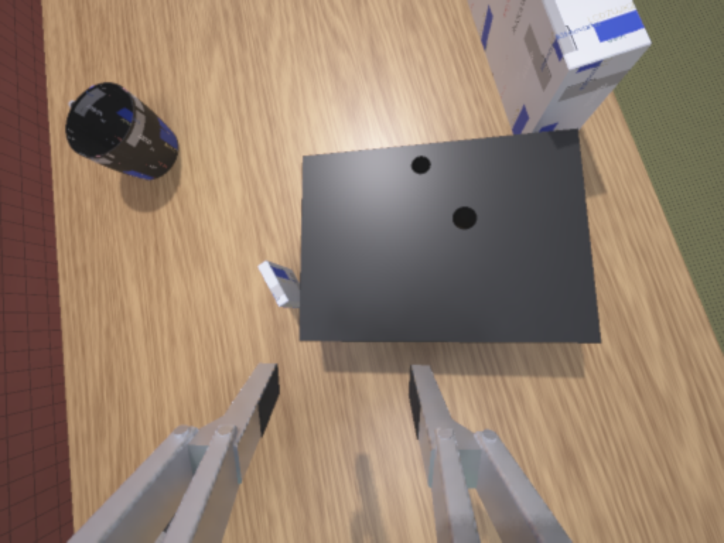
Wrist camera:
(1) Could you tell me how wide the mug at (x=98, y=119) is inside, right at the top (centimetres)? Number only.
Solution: 7.7
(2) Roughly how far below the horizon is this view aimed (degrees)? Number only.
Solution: 77
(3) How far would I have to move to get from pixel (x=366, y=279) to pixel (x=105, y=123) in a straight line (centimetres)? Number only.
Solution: 34.7
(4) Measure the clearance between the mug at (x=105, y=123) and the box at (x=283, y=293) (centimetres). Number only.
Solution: 18.5
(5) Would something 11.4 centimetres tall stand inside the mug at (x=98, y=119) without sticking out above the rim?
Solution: No
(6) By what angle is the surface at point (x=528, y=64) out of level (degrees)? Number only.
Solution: 90
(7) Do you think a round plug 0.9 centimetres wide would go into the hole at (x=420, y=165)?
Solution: Yes
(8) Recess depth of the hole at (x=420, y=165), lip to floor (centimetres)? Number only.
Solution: 3.2
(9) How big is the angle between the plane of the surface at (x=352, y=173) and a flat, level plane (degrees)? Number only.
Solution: 0
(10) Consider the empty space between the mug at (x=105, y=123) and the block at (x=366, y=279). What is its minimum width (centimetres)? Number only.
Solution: 17.3
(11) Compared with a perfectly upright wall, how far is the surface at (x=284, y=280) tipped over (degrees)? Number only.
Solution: 1
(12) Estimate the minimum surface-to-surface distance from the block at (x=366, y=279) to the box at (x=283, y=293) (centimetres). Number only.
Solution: 0.9
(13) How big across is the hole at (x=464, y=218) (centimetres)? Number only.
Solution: 1.9
